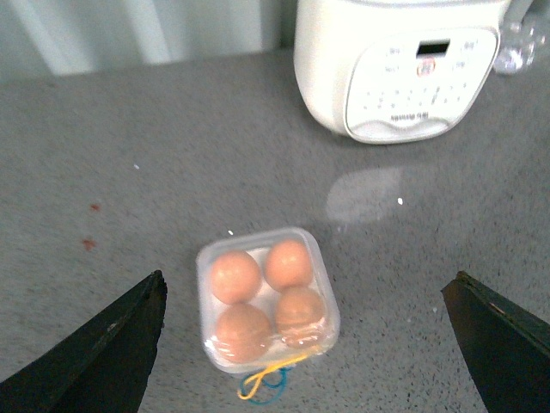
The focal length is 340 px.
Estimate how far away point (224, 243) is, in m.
0.27
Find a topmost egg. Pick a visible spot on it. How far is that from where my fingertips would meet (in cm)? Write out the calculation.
Where the fingertips would meet: pixel (304, 284), depth ≈ 10.2 cm
Topmost egg: pixel (287, 261), depth ≈ 26.9 cm
Forward = object depth - fingertip depth = 26.9 - 10.2 = 16.7 cm
Right of the fingertips ≈ 0.1 cm
Down from the fingertips ≈ 1.8 cm
Distance = sqrt(forward^2 + right^2 + down^2) = sqrt(16.7^2 + 0.1^2 + 1.8^2) = 16.8 cm
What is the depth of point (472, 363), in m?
0.09
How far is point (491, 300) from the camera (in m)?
0.08
